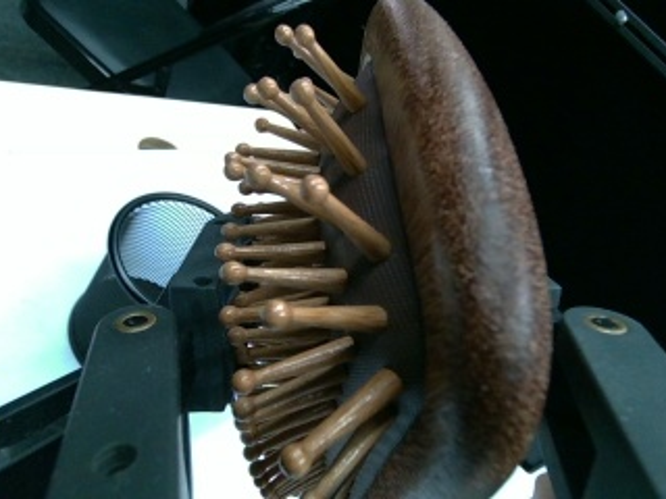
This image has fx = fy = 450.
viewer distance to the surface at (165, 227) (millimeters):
275
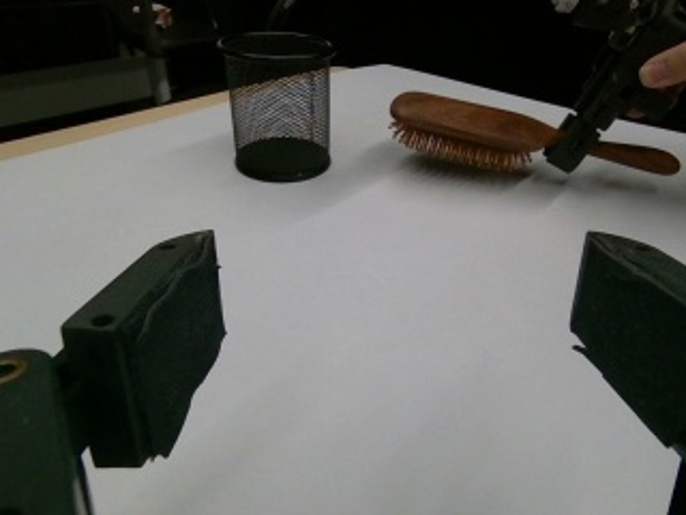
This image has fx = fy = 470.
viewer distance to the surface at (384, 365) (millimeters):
228
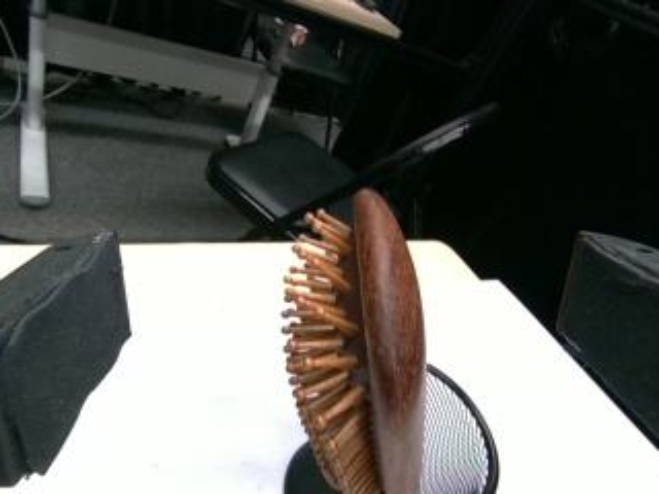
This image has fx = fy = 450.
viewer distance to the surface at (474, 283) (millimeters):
580
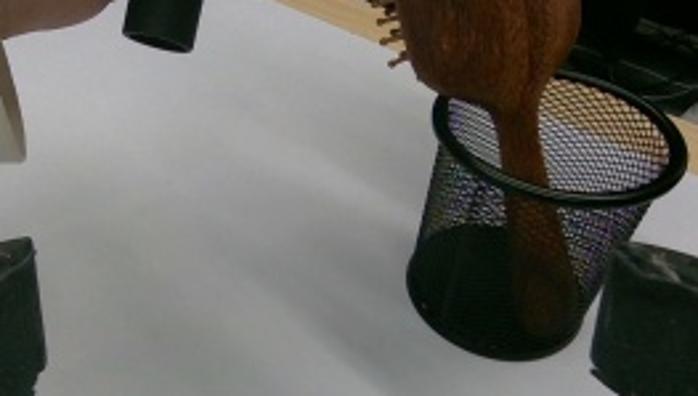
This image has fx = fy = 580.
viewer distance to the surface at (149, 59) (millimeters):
446
